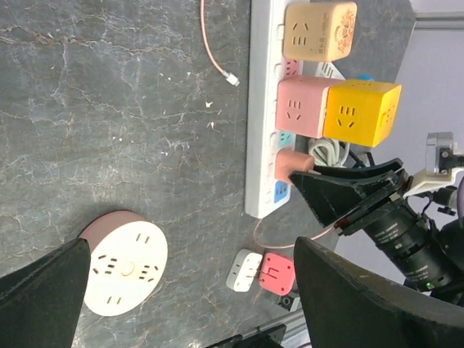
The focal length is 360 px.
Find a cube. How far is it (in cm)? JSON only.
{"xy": [320, 22], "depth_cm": 35.3}
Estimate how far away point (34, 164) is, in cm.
27.5
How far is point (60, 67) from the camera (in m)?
0.266
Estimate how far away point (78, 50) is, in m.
0.271
